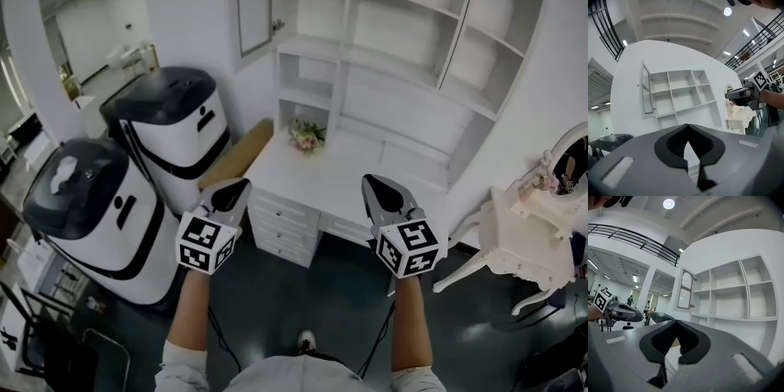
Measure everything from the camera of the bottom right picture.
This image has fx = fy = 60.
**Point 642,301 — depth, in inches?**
Close to 48.9 inches.

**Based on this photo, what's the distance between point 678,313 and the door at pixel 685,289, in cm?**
approx 77.8 centimeters

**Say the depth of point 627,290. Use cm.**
Point 627,290 sits about 362.2 centimeters away.

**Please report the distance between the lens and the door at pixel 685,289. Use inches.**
31.3 inches or so.

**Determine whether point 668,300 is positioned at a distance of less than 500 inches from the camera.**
yes

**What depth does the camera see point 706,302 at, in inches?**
Somewhere near 36.6 inches.

